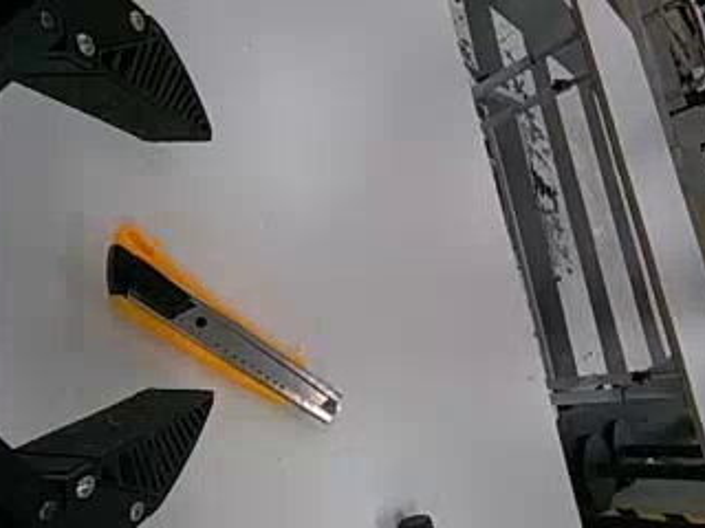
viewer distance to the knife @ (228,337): 251mm
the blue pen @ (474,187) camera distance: not in the image
